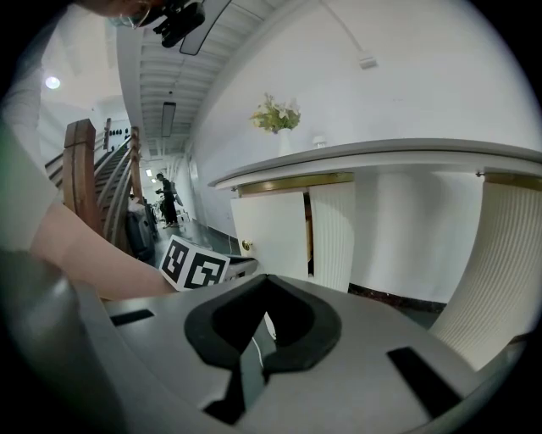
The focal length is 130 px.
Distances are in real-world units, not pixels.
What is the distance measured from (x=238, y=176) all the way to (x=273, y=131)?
1.569ft

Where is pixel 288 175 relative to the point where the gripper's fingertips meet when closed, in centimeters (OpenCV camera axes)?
(3.3, -11.0, 8.0)

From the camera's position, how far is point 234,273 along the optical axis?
223 millimetres

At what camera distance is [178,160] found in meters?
3.920

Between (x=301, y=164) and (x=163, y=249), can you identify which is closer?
(x=301, y=164)

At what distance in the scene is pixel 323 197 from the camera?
0.860 feet

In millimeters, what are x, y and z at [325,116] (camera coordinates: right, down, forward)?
(315, -560, 603)

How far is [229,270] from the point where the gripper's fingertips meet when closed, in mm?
138

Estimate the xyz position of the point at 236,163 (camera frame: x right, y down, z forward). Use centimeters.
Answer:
(-38.4, -56.1, 135.1)

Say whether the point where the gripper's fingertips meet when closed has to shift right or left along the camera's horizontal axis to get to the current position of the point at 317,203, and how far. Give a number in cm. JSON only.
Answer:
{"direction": "right", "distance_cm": 10.6}

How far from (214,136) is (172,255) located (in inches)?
81.00

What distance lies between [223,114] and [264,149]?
102.0 centimetres

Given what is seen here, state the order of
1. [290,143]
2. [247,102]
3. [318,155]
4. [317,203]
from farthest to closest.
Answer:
[247,102]
[290,143]
[317,203]
[318,155]

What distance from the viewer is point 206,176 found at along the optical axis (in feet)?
7.163

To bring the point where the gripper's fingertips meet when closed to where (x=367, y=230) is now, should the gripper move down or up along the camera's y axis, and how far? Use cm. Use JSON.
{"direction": "down", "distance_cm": 4.3}

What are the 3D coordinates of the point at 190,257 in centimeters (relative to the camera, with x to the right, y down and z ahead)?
(-10.7, 5.8, 14.8)

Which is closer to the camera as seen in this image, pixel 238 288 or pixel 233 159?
pixel 238 288

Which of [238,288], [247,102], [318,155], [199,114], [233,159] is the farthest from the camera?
[199,114]

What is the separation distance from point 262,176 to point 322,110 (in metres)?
0.746

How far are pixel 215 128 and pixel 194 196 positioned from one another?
7.105 ft

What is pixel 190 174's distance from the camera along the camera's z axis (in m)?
3.101

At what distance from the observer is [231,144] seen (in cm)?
135.9

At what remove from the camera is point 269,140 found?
3.104 ft

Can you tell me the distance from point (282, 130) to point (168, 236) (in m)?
3.301

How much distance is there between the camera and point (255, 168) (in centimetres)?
19.0

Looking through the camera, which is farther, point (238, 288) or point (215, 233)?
point (215, 233)

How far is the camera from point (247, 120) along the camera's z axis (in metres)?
1.082
